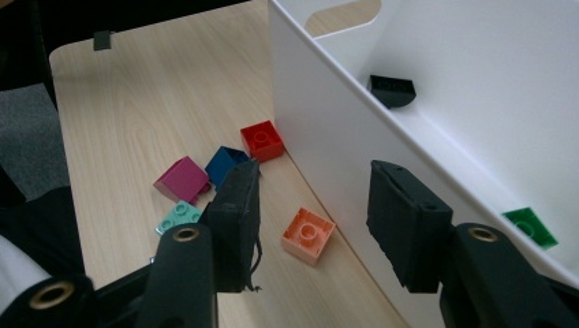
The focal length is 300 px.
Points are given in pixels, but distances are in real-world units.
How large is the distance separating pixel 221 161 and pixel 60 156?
1.090m

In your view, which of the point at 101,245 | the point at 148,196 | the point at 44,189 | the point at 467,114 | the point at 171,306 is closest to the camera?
the point at 171,306

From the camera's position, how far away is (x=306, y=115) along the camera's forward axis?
0.672 ft

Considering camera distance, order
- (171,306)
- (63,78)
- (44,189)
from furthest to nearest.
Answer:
(44,189), (63,78), (171,306)

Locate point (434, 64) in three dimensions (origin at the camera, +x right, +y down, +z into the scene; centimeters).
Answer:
(14.8, -10.0, 29.9)

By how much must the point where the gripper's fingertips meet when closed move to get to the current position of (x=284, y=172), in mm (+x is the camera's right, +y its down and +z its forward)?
(-13, 2, 173)

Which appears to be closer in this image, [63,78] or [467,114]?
[467,114]

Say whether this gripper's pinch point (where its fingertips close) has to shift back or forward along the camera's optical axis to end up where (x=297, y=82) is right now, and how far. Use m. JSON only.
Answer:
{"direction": "forward", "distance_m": 0.086}

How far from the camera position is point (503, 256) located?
60mm

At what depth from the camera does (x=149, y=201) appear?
0.864 ft

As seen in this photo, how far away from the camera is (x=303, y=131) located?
22.4 centimetres

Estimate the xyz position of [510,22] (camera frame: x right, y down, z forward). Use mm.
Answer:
(172, -110, 229)

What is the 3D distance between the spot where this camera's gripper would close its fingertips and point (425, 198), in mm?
45

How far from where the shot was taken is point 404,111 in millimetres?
330

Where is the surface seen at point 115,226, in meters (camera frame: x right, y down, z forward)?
(-0.146, 0.053, 0.249)

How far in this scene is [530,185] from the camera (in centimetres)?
25.3

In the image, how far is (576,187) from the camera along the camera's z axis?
0.726 feet

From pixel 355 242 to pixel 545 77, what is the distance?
18.9 cm

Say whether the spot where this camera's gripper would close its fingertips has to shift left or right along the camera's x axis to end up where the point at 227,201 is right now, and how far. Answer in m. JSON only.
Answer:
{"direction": "left", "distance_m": 0.024}

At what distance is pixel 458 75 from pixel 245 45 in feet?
0.881

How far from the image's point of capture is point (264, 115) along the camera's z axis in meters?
0.331

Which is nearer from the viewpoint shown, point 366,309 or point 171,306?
point 171,306

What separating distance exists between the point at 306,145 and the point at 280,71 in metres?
0.058

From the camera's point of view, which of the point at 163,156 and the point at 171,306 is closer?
the point at 171,306

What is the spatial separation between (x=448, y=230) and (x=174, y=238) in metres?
0.064

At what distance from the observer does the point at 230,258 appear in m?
0.074

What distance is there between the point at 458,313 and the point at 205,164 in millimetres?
256
